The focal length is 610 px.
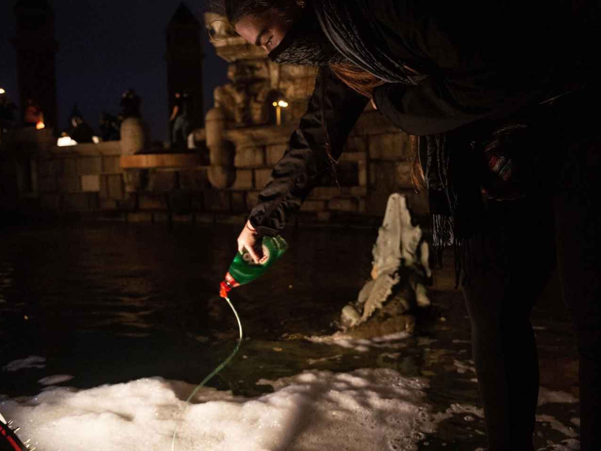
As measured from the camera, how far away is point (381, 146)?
44.3 feet

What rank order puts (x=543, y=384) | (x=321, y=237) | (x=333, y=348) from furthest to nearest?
(x=321, y=237) > (x=333, y=348) > (x=543, y=384)

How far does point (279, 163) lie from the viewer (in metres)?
1.85

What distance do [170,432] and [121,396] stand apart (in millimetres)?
481

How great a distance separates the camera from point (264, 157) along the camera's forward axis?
15895 millimetres

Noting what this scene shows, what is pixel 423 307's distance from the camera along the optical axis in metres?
4.30

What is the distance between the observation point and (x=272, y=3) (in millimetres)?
1243

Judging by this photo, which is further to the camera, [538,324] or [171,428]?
[538,324]

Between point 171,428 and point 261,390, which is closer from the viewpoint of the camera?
point 171,428

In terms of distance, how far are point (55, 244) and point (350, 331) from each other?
326 inches

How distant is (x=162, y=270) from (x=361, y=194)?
290 inches

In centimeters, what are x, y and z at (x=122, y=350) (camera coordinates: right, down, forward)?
(-105, 74, 365)

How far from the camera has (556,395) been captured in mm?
2612

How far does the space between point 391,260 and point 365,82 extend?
320 centimetres

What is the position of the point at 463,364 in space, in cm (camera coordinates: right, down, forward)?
(85, 72, 315)

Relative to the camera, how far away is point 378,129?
13.4m

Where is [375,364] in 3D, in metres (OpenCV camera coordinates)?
(0.39, 0.73, 3.19)

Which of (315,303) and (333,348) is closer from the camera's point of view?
(333,348)

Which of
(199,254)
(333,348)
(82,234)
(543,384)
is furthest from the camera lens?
(82,234)

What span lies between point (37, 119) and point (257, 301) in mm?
22925

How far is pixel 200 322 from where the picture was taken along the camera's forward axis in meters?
4.39

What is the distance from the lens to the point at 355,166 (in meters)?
14.1

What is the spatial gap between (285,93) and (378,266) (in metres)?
12.4
